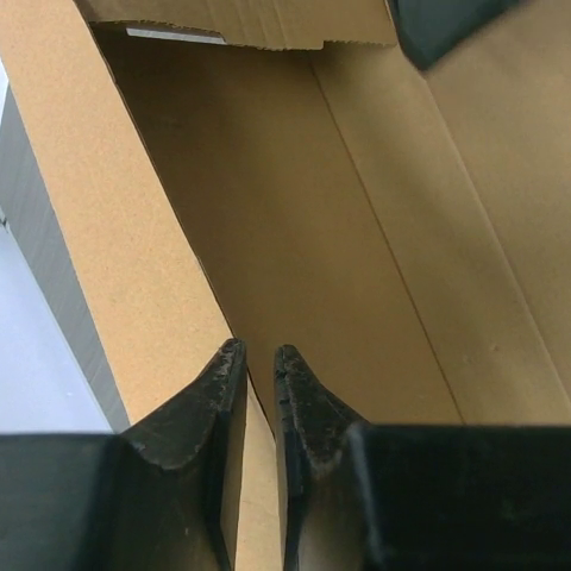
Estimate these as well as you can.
The fingertips would draw even with the box located at (478, 225) after a forward move of 11 cm.
Compared with the fingertips, the box located at (478, 225) sits off to the side by 11 cm to the right.
